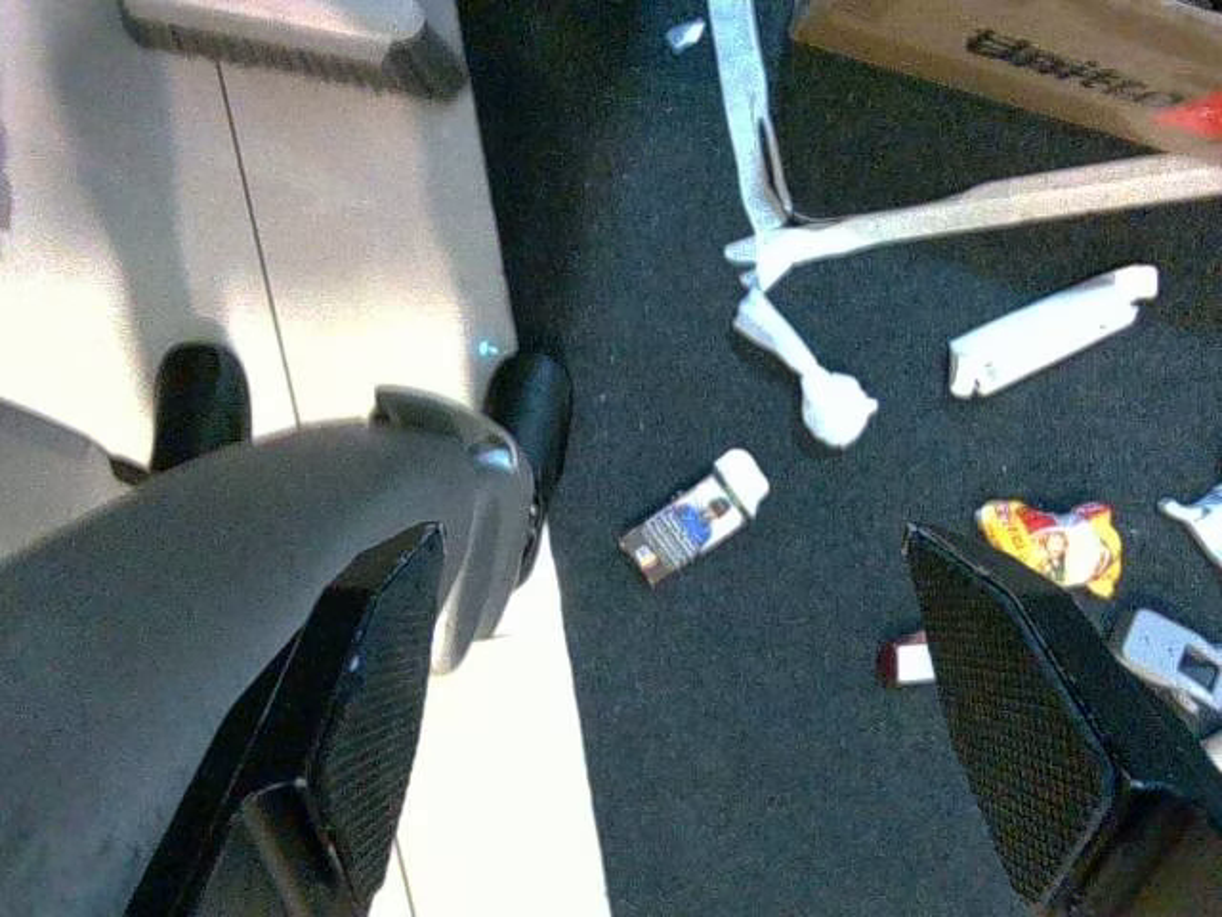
**Question:** Give your best guess for how wide the small bottle-like packet near <707, 514> is. Answer in cm.
**Answer:** 5.0

**Question:** Which of the cardboard box and the white strip near <1142, 180> is at the greater distance from the camera?
**Answer:** white strip

**Question:** What is the longest measurement of the small bottle-like packet near <707, 514>? Answer in cm.
**Answer:** 12.3

